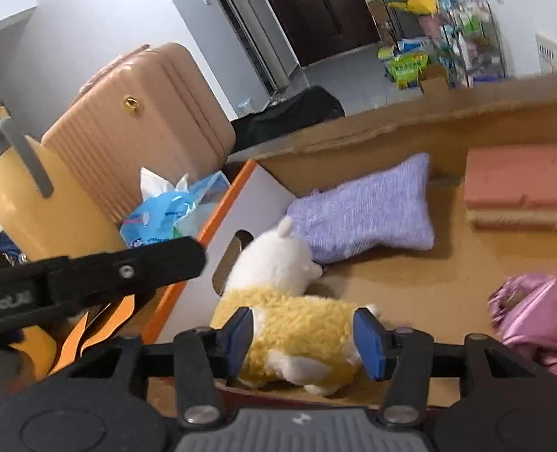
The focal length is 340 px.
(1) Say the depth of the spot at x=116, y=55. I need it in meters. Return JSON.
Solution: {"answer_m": 2.46}
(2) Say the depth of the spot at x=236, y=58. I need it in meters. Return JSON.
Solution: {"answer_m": 2.89}
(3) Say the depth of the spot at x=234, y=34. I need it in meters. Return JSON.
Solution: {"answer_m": 2.95}
